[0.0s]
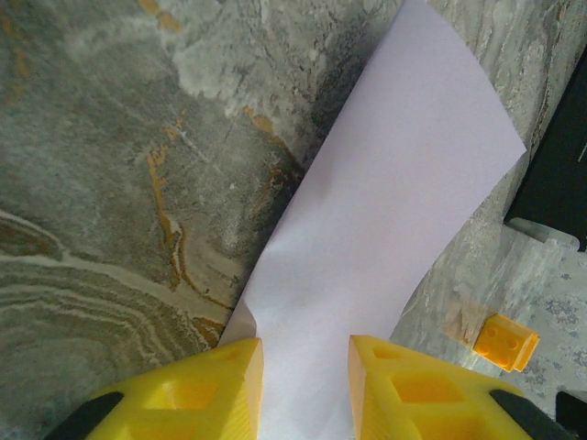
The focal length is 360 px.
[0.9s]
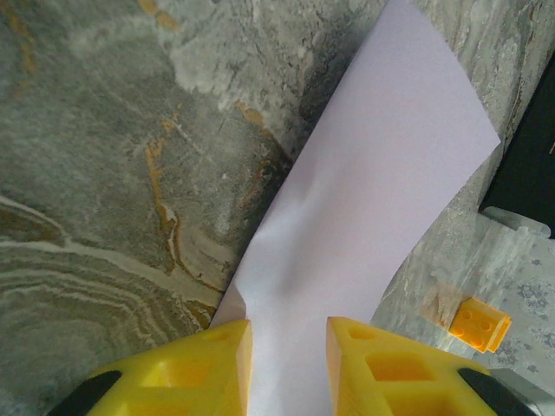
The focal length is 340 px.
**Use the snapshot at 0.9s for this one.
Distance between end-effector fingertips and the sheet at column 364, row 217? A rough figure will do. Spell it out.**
Forty-four millimetres

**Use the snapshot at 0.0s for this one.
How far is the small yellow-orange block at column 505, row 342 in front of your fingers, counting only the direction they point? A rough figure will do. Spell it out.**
One hundred fifty-six millimetres

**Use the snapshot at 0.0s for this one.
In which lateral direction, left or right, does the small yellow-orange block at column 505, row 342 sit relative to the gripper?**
Right

